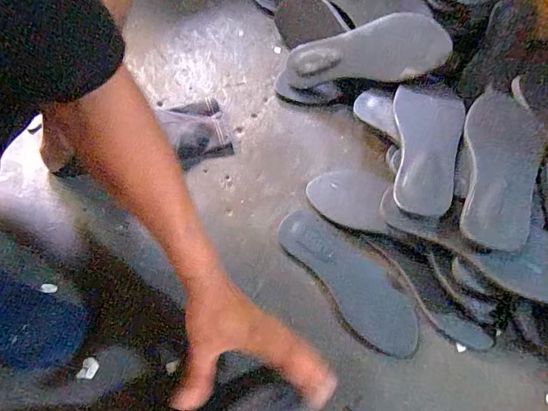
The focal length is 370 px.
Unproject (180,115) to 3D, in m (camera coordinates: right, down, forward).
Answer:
(-0.161, -0.154, 0.630)

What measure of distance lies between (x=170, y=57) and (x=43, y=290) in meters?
0.463

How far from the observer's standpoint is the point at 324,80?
648mm

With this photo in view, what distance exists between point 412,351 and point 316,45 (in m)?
0.498

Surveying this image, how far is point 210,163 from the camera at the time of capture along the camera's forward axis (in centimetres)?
61.1

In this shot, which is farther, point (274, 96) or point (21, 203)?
point (274, 96)

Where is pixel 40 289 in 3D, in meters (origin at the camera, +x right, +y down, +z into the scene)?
(-0.335, 0.120, 0.511)

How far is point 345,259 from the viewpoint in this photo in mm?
561

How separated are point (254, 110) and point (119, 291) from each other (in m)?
0.379

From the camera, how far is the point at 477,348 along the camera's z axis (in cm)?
53.1

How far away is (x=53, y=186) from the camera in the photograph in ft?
1.890

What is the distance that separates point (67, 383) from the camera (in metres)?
0.465

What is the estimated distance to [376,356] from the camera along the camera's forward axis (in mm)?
530

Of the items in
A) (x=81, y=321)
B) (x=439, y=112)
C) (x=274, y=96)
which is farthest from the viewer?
(x=274, y=96)

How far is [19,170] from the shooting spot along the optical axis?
1.875 feet

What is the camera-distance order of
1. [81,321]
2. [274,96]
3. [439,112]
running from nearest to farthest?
[81,321] → [439,112] → [274,96]

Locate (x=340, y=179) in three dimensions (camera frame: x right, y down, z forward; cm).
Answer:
(10.3, -4.1, 59.9)

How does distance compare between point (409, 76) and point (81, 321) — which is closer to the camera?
point (81, 321)

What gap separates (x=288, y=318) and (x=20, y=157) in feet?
1.641

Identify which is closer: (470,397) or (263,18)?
(470,397)

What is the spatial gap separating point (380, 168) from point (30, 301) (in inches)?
21.45

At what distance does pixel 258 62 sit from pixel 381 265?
0.428 meters

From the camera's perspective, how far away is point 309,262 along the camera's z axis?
0.563 metres
